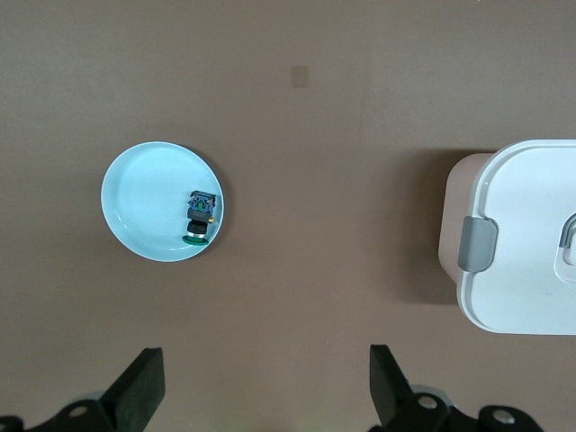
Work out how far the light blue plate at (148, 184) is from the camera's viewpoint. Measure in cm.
It's 53.4 cm away.
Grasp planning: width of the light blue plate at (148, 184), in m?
It's about 0.185 m across.
